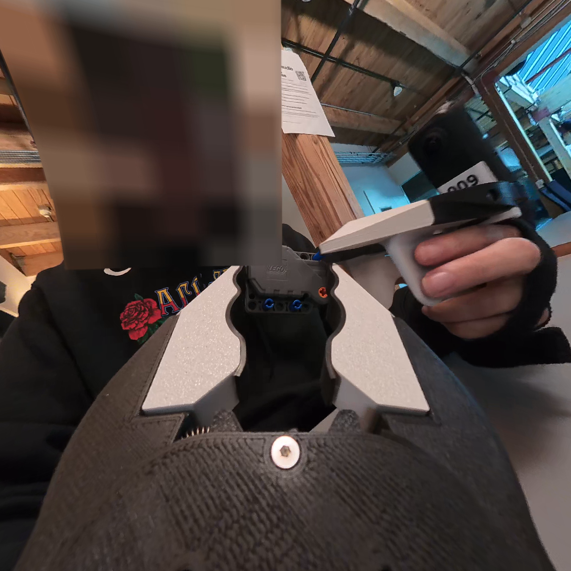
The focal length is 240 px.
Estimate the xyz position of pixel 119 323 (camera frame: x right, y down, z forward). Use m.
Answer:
(-0.202, 0.046, 0.292)

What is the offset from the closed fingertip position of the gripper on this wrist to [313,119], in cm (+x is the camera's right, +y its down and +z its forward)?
(11.5, -68.1, 85.0)

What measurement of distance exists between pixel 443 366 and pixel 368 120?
513.7cm

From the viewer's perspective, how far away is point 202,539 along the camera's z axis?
3.9cm

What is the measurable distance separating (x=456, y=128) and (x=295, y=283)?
17.8 cm

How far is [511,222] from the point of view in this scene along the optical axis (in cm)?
15.4

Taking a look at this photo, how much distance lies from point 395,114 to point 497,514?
583.5cm

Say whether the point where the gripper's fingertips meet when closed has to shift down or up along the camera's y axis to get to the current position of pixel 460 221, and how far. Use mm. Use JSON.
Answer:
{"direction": "up", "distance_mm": 22}

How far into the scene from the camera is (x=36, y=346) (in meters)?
0.255

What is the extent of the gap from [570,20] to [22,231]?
767.7 centimetres

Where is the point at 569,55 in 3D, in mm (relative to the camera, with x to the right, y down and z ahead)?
(4544, -3678, 3830)

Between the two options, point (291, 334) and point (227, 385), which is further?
point (291, 334)

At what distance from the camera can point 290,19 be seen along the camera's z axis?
7.594 feet

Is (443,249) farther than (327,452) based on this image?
Yes

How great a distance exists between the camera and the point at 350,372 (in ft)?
0.231

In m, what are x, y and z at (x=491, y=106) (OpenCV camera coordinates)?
(3.295, -2.853, 3.827)

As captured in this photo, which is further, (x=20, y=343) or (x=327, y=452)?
(x=20, y=343)

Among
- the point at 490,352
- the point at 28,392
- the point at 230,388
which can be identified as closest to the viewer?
the point at 230,388

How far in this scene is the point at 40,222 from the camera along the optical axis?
127.13 inches

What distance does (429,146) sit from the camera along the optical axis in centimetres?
20.0

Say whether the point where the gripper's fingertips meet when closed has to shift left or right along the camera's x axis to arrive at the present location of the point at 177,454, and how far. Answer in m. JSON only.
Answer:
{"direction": "left", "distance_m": 0.022}

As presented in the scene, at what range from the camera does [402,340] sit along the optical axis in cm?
8.1

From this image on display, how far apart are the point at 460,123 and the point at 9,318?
4353mm

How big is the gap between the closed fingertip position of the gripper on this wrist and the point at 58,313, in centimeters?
29.0

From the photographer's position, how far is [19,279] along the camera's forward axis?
3251 mm

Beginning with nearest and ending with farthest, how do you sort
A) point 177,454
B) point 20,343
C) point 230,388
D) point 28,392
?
1. point 177,454
2. point 230,388
3. point 28,392
4. point 20,343

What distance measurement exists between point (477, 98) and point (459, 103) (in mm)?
6063
